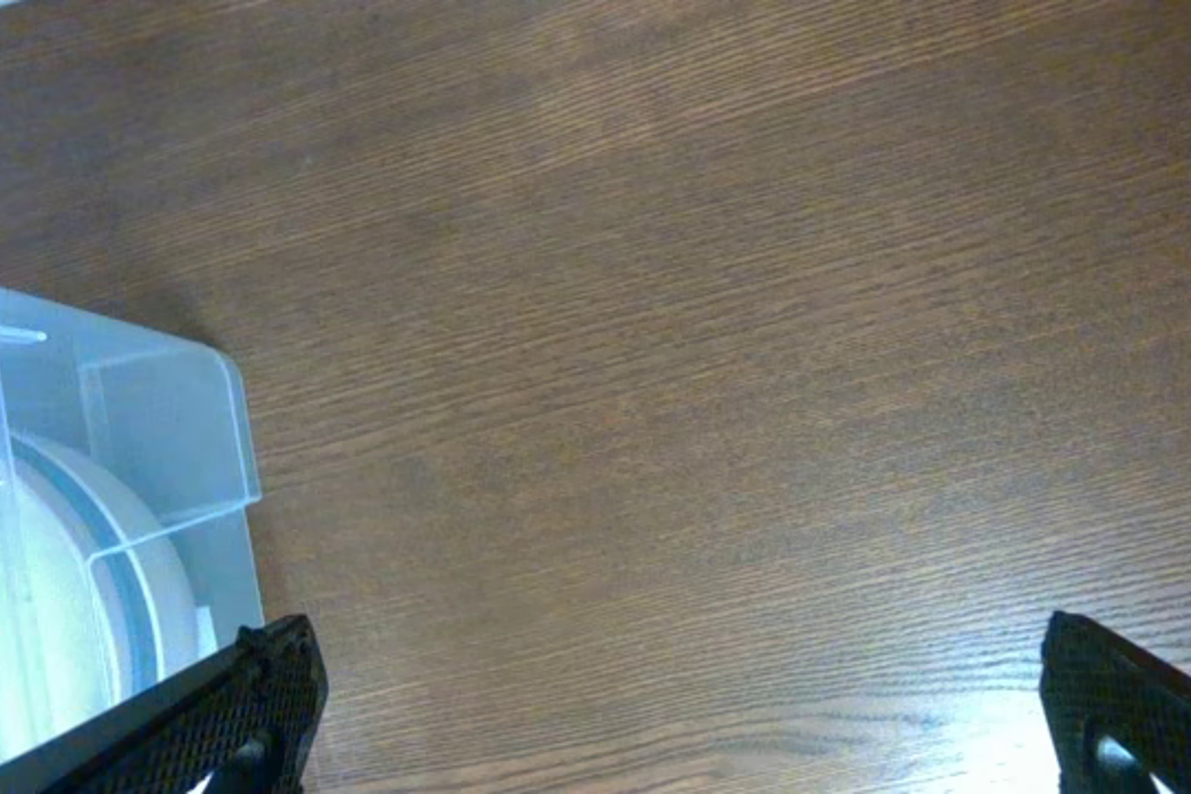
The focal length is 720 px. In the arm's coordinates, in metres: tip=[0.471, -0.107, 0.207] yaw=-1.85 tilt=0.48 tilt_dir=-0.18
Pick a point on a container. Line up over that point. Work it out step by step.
Container: pixel (111, 415)
Where the gripper would land: (692, 500)
Offset right in the picture ≈ -0.269 m
Offset up in the picture ≈ 0.034 m
Picture right, in the arm's axes = (cos(yaw), sin(yaw)) = (cos(-1.85), sin(-1.85)) = (-0.276, -0.961)
Picture up, in the arm's axes = (-sin(yaw), cos(yaw)) = (0.961, -0.276)
Move = offset right · picture right + offset up · picture up = -0.269 · (-0.276, -0.961) + 0.034 · (0.961, -0.276) = (0.107, 0.249) m
Target = tip + move = (0.471, -0.107) + (0.107, 0.249) = (0.578, 0.142) m
Length of the move = √(0.107² + 0.249²) = 0.271 m
Already lined up (within 0.02 m)? 0.271 ≥ 0.02, so no
